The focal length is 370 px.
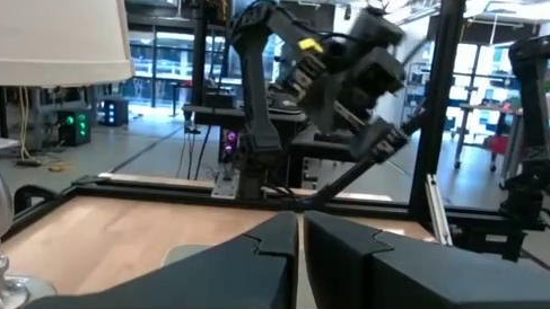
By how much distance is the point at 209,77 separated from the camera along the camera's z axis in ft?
4.565

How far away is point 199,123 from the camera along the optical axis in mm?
1305

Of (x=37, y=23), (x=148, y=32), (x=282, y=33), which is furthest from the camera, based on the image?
(x=148, y=32)

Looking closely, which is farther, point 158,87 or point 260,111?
point 158,87

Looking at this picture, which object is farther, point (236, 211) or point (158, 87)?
point (158, 87)

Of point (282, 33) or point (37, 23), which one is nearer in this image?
point (37, 23)

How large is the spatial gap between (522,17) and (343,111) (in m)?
5.075

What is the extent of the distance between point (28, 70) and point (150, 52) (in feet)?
14.497

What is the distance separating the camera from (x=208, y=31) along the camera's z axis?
4.515 ft

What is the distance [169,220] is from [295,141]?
70.4 cm

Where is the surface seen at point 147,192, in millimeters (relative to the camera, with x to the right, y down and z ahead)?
(-258, 76, 727)

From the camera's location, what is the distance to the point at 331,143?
1.235 meters

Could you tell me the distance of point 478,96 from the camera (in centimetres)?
450.1

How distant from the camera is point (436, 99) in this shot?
2.375 feet

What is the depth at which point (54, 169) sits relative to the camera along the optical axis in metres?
3.036

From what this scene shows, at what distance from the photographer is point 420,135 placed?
74.9cm

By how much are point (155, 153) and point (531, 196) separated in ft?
11.073

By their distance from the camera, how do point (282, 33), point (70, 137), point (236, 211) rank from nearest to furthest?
point (282, 33) → point (236, 211) → point (70, 137)

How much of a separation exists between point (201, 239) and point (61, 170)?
2968mm

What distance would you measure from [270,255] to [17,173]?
352.8 cm

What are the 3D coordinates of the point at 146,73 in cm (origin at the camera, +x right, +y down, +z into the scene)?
(-153.2, -95.9, 430.0)

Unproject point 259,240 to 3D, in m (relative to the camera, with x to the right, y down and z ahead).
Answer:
(-0.003, 0.018, 0.076)

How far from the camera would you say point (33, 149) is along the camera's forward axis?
11.209 ft
